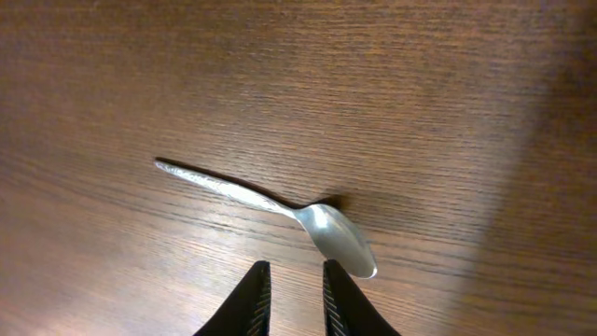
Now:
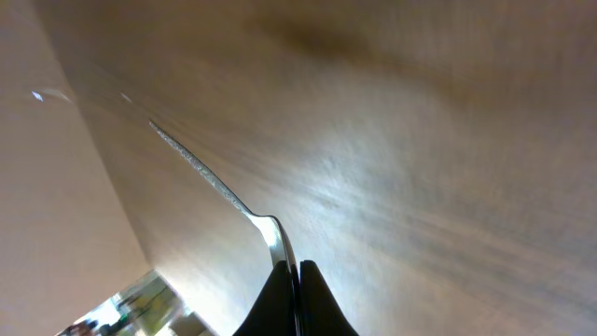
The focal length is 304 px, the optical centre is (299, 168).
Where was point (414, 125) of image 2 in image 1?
[288, 154]
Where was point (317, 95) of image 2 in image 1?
[206, 135]
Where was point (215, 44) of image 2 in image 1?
[95, 90]
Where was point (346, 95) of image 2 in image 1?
[231, 134]
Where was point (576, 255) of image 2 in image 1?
[403, 233]
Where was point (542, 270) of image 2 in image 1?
[388, 249]
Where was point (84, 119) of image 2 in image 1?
out of view
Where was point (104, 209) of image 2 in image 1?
out of view
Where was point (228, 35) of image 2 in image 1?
[109, 82]
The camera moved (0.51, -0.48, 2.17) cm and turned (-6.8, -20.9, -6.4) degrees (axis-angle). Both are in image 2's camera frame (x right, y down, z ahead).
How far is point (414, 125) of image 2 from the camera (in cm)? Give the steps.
Same point in image 1: (288, 154)
Lens distortion: small
With the camera's turn undone = (288, 154) rotated by (6.8, 20.9, 6.4) degrees = (407, 121)
Disparity in x = 407 - 414 = -7 px, too small to triangulate
Estimated depth ≈ 11.1 cm
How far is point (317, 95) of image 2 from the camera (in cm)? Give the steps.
Same point in image 1: (206, 135)
Lens distortion: small
With the camera's turn undone = (206, 135) rotated by (6.8, 20.9, 6.4) degrees = (325, 96)
Disparity in x = 325 - 317 = 8 px, too small to triangulate
Estimated depth ≈ 13.5 cm
